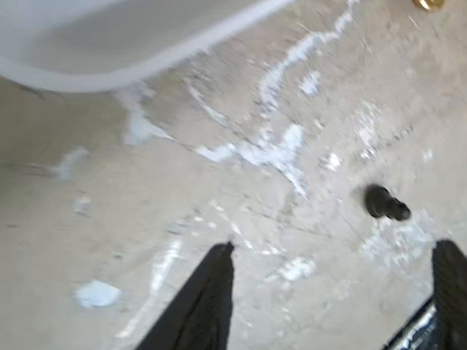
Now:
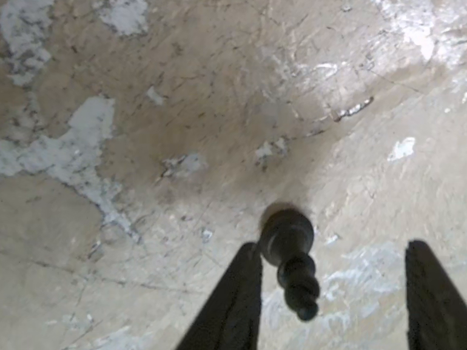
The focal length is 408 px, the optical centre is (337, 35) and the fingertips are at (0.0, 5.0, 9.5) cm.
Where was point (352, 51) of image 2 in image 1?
[401, 103]
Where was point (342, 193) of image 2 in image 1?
[400, 179]
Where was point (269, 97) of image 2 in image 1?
[366, 126]
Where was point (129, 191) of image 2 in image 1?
[306, 175]
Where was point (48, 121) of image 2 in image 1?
[274, 136]
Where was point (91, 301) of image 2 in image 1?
[286, 240]
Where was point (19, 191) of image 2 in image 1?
[259, 173]
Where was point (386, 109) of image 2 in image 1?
[418, 133]
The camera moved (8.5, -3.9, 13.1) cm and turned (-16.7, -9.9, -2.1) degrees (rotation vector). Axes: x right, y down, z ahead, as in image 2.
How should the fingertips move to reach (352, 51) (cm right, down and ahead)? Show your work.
Same point in image 1: (401, 103)
Lens distortion: small
Corrected for the turn = (401, 103) rotated by (16.7, 9.9, 2.1) degrees = (475, -13)
Shift in x = 475 - 352 = 123 px
Pixels from centre = 475 - 337 = 138 px
Depth = (focal length × move right - pixels from centre × move ahead) / shift = (408 × 8.5 - 138 × 13.1) / 123 = (3468 - 1807.8) / 123 = 1660.2 / 123 = 13.5 cm
Right of the camera = (x - centre x) × depth / focal length = (352 - 337) × 13.5 / 408 = 0.5 cm
Down from the camera = (y - centre y) × depth / focal length = (51 - 35) × 13.5 / 408 = 0.5 cm
Offset = (right, down, depth) - fingertips = (0.5, 0.5, 13.5) - (0.0, 5.0, 9.5) = (0.5, -4.5, 4.0) cm
If I closed now, would that point be between the fingertips? no
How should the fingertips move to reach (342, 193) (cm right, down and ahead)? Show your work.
Same point in image 1: (400, 179)
Lens distortion: small
Corrected for the turn = (400, 179) rotated by (16.7, 9.9, 2.1) degrees = (466, 61)
Shift in y = 61 - 193 = -132 px
Pixels from centre = 61 - 35 = 26 px
Depth = (focal length × move down - pixels from centre × move ahead) / shift = (408 × (-3.9) - 26 × 13.1) / (-132) = (-1591.2 - 340.6) / (-132) = -1931.8 / (-132) = 14.6 cm
Right of the camera ≈ 0.2 cm
Down from the camera ≈ 5.3 cm
Offset = (right, down, depth) - fingertips = (0.2, 5.3, 14.6) - (0.0, 5.0, 9.5) = (0.2, 0.3, 5.1) cm
If I closed now, would that point be between the fingertips? no
